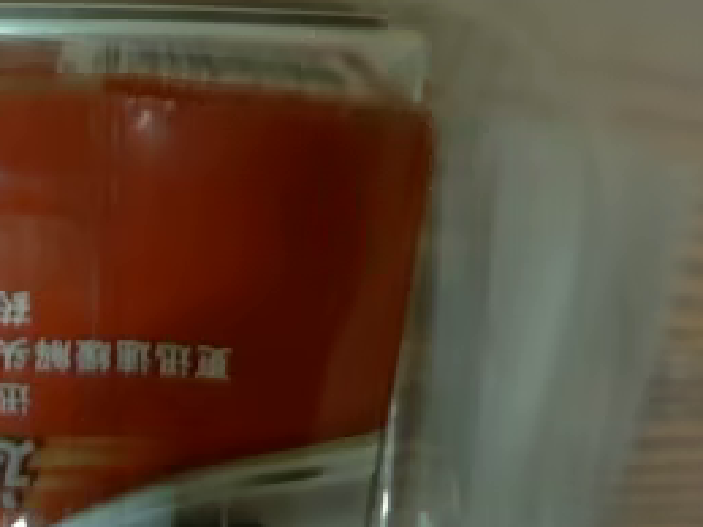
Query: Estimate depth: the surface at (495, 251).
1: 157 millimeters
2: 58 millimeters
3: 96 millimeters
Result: 1
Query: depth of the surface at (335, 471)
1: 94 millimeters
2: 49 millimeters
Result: 1
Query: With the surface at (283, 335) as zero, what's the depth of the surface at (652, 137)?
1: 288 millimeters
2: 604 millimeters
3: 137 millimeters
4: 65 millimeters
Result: 4
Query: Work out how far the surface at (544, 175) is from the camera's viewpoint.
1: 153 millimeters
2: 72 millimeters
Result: 1
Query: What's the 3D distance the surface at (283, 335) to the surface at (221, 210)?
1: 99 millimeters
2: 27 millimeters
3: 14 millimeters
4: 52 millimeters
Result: 3
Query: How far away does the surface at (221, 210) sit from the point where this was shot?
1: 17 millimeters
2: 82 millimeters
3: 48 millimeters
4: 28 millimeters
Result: 2
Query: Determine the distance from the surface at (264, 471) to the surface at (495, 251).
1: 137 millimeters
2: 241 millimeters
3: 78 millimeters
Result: 3
